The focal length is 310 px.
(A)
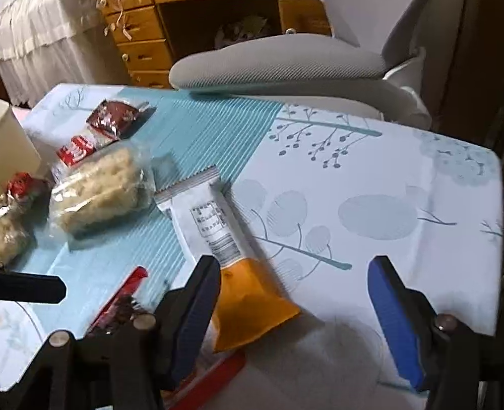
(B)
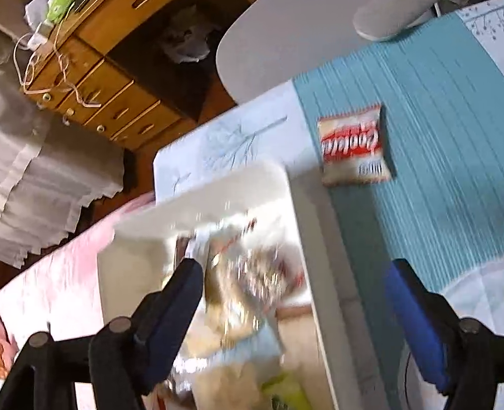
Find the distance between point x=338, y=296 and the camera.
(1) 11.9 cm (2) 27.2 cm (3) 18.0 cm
(2) 27.2 cm
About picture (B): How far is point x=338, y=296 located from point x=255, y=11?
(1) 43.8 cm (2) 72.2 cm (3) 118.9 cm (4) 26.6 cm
(2) 72.2 cm
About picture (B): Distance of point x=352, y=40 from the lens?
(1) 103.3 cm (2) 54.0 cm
(2) 54.0 cm
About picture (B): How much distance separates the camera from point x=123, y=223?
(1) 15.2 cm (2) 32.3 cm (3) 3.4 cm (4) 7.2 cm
(2) 32.3 cm
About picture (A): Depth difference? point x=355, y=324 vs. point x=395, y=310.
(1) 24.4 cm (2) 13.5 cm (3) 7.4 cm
(3) 7.4 cm
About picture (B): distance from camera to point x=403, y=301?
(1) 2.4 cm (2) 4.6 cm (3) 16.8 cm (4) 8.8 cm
(4) 8.8 cm
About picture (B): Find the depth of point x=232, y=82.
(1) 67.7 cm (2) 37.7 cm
(1) 67.7 cm
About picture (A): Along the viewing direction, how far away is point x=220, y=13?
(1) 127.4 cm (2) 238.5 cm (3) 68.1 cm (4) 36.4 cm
(1) 127.4 cm
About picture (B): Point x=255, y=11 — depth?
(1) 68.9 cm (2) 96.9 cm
(1) 68.9 cm
